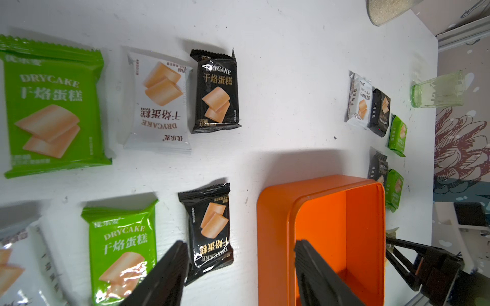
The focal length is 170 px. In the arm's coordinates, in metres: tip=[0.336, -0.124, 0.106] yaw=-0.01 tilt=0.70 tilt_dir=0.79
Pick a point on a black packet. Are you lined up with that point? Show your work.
Black packet: pixel (209, 230)
Where the gripper would land if lowered straight down: (200, 207)
Gap right in the picture ≈ 0.009 m
Gap up in the picture ≈ -0.023 m
Picture right, in the arm's axes = (cos(yaw), sin(yaw)) = (cos(-0.01), sin(-0.01)) = (1.000, -0.010)
Picture up, in the arm's axes = (-sin(yaw), cos(yaw)) = (0.010, 1.000)
Move = gap right × picture right + gap up × picture up = 0.009 × (1.000, -0.010) + (-0.023) × (0.010, 1.000) = (0.009, -0.023) m
New position = tip + move = (0.336, -0.124) + (0.009, -0.023) = (0.345, -0.147) m
Length of the move = √(0.009² + (-0.023)²) = 0.025 m
Lined up (within 0.02 m)? 0.025 ≥ 0.02, so no
